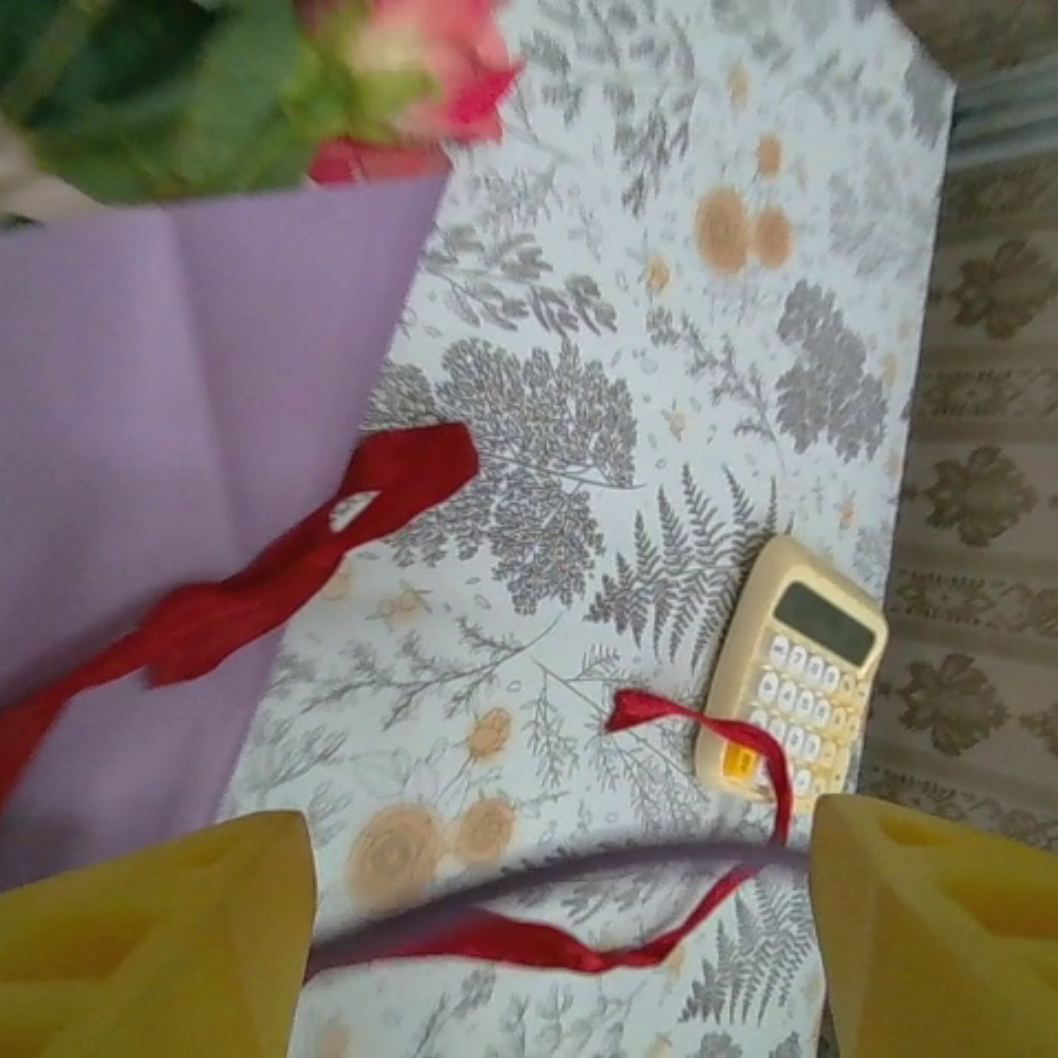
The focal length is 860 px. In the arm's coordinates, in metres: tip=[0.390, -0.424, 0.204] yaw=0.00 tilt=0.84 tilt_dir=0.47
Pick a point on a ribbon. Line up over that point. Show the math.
Ribbon: at (223, 618)
Going straight down, the gripper lands at: (97, 632)
Gap right in the picture ≈ 0.029 m
Gap up in the picture ≈ -0.001 m
Picture right, in the arm's axes = (cos(yaw), sin(yaw)) = (cos(0.00), sin(0.00)) = (1.000, 0.000)
Picture up, in the arm's axes = (-sin(yaw), cos(yaw)) = (0.000, 1.000)
Move = gap right × picture right + gap up × picture up = 0.029 × (1.000, 0.000) + (-0.001) × (0.000, 1.000) = (0.029, -0.001) m
Target = tip + move = (0.390, -0.424) + (0.029, -0.001) = (0.419, -0.425) m
Distance to move = √(0.029² + (-0.001)²) = 0.029 m
Lined up already (within 0.02 m)? 0.029 ≥ 0.02, so no
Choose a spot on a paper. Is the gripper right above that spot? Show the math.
Paper: at (47, 419)
Going straight down, the gripper lands at: (97, 632)
Gap right in the picture ≈ -0.010 m
Gap up in the picture ≈ 0.050 m
Picture right, in the arm's axes = (cos(yaw), sin(yaw)) = (cos(0.00), sin(0.00)) = (1.000, 0.000)
Picture up, in the arm's axes = (-sin(yaw), cos(yaw)) = (0.000, 1.000)
Move = gap right × picture right + gap up × picture up = -0.010 × (1.000, 0.000) + 0.050 × (0.000, 1.000) = (-0.010, 0.050) m
Target = tip + move = (0.390, -0.424) + (-0.010, 0.050) = (0.380, -0.374) m
Distance to move = √((-0.010)² + 0.050²) = 0.051 m
Lined up (within 0.02 m)? 0.051 ≥ 0.02, so no
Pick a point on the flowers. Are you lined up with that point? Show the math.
Flowers: at (201, 89)
Going straight down, the gripper lands at: (97, 632)
Gap right in the picture ≈ 0.035 m
Gap up in the picture ≈ 0.134 m
Picture right, in the arm's axes = (cos(yaw), sin(yaw)) = (cos(0.00), sin(0.00)) = (1.000, 0.000)
Picture up, in the arm's axes = (-sin(yaw), cos(yaw)) = (0.000, 1.000)
Move = gap right × picture right + gap up × picture up = 0.035 × (1.000, 0.000) + 0.134 × (0.000, 1.000) = (0.035, 0.134) m
Target = tip + move = (0.390, -0.424) + (0.035, 0.134) = (0.425, -0.290) m
Distance to move = √(0.035² + 0.134²) = 0.138 m
Lined up (within 0.02 m)? 0.138 ≥ 0.02, so no
